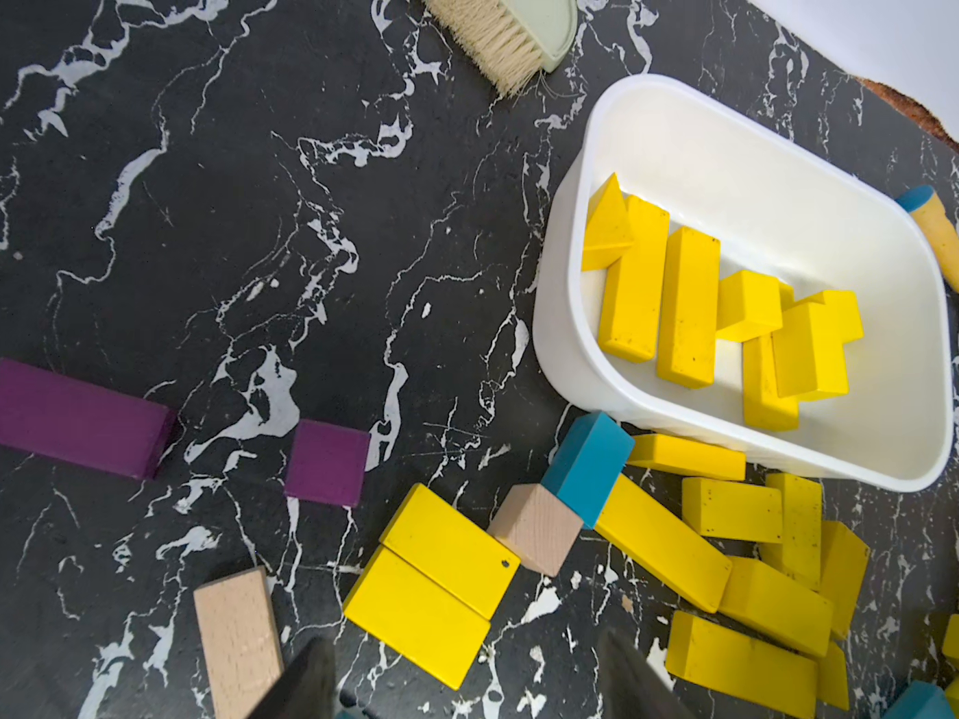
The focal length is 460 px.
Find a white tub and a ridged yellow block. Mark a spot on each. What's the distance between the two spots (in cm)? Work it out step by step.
White tub: at (803, 224), depth ≈ 28.9 cm
Ridged yellow block: at (633, 286), depth ≈ 26.3 cm
Offset in the image plane ≈ 12.4 cm
Depth offset = 28.9 − 26.3 = 2.6 cm
Straight-line distance = √(offset in the image plane² + depth offset²) = √(12.4² + 2.6²) = 12.7 cm
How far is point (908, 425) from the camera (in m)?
0.26
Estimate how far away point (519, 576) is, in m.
0.23
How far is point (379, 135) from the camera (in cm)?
25.1
